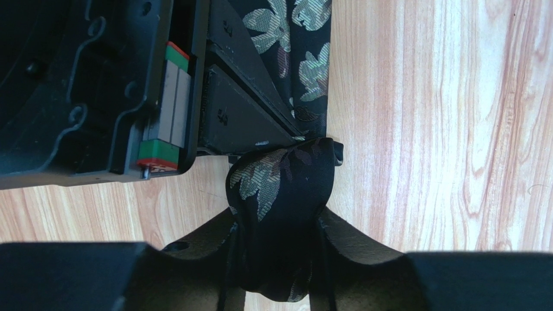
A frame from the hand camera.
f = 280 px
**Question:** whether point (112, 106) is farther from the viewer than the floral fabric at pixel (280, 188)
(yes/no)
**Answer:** No.

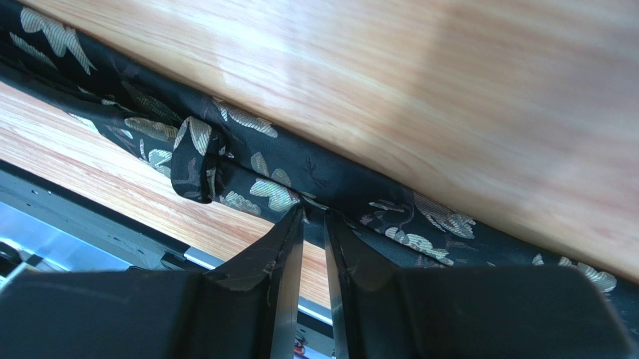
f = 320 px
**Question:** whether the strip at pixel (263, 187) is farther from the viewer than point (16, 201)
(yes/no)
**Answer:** No.

